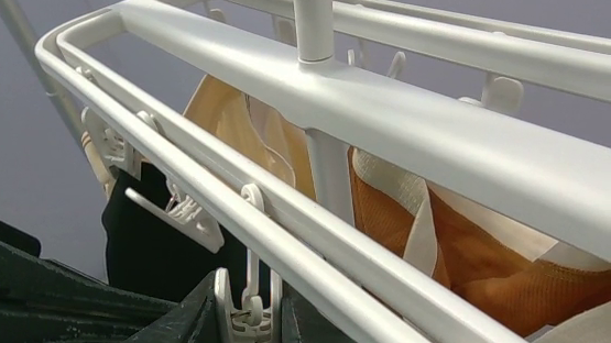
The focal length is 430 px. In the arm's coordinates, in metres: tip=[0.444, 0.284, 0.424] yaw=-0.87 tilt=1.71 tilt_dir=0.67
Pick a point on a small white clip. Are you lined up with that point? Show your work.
Small white clip: pixel (250, 331)
Going straight down, the gripper lands at: (252, 284)
Error right in the image ≈ 0.001 m
Error up in the image ≈ -0.019 m
Image right, in the arm's axes = (cos(yaw), sin(yaw)) = (cos(-0.87), sin(-0.87)) = (0.645, -0.764)
Image up, in the arm's axes = (-sin(yaw), cos(yaw)) = (0.764, 0.645)
Move = error right · image right + error up · image up = 0.001 · (0.645, -0.764) + (-0.019) · (0.764, 0.645) = (-0.014, -0.013) m
New position = tip + move = (0.444, 0.284) + (-0.014, -0.013) = (0.430, 0.271) m
Distance to move = √((-0.014)² + (-0.013)²) = 0.019 m
Lined up (within 0.02 m)? 0.019 < 0.02, so yes
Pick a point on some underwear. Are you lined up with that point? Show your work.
Underwear: pixel (154, 244)
Going straight down, the gripper lands at: (252, 284)
Error right in the image ≈ -0.066 m
Error up in the image ≈ 0.069 m
Image right, in the arm's axes = (cos(yaw), sin(yaw)) = (cos(-0.87), sin(-0.87)) = (0.645, -0.764)
Image up, in the arm's axes = (-sin(yaw), cos(yaw)) = (0.764, 0.645)
Move = error right · image right + error up · image up = -0.066 · (0.645, -0.764) + 0.069 · (0.764, 0.645) = (0.010, 0.095) m
New position = tip + move = (0.444, 0.284) + (0.010, 0.095) = (0.454, 0.379) m
Distance to move = √(0.010² + 0.095²) = 0.096 m
Lined up (within 0.02 m)? 0.096 ≥ 0.02, so no
